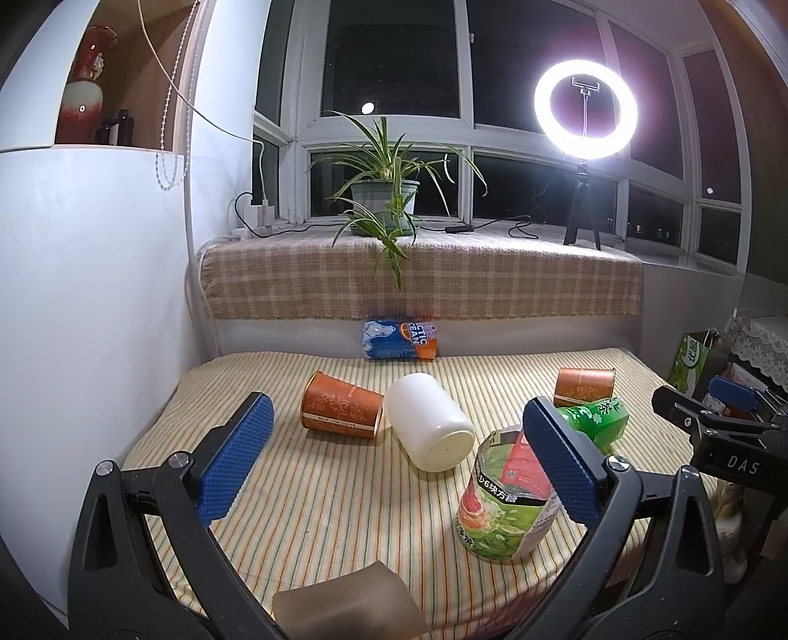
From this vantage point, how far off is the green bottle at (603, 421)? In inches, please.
10.5 in
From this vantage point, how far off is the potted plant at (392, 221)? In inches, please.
19.2 in
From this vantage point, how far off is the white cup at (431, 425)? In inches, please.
10.6 in
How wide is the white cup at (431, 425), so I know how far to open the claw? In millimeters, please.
69 mm
